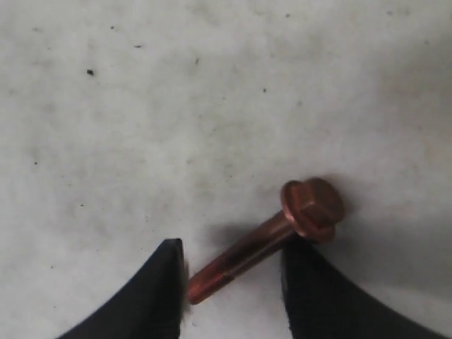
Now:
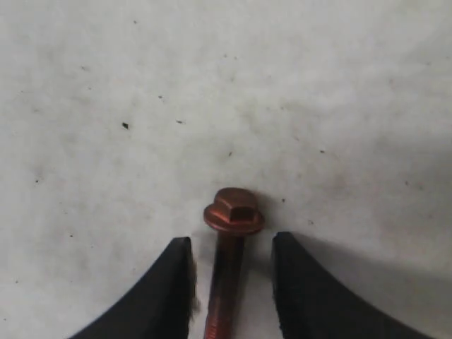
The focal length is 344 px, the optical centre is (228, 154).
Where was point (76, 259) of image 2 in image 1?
[94, 226]
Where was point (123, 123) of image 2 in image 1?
[88, 71]
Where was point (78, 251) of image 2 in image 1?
[92, 218]
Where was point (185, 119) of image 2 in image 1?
[142, 43]
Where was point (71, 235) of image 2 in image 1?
[82, 204]
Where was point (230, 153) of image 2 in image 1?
[197, 61]
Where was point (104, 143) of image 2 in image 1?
[79, 99]
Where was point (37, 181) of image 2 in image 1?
[35, 161]
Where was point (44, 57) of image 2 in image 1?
[0, 34]
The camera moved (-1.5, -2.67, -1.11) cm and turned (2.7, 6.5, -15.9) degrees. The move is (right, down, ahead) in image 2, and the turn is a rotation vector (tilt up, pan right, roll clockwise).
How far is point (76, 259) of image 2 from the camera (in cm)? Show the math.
Same point in image 1: (94, 226)
Lens distortion: small
Without the rotation = (94, 226) rotated by (-2.7, -6.5, 15.9) degrees = (28, 200)
Parallax in y = 200 - 259 = -59 px
Pixels from centre = 200 - 154 = 46 px
Depth = (focal length * move down - pixels from centre * move ahead) / parallax = (344 * (-2.67) - 46 * (-1.11)) / (-59) = (-918.48 - (-51.06)) / (-59) = -867.42 / (-59) = 14.7 cm
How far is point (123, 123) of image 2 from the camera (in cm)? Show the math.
Same point in image 1: (88, 71)
Lens distortion: small
Without the rotation = (88, 71) rotated by (-2.7, -6.5, 15.9) degrees = (70, 42)
Parallax in y = 42 - 123 = -81 px
Pixels from centre = 42 - 154 = -112 px
Depth = (focal length * move down - pixels from centre * move ahead) / parallax = (344 * (-2.67) - (-112) * (-1.11)) / (-81) = (-918.48 - 124.32) / (-81) = -1042.8 / (-81) = 12.9 cm
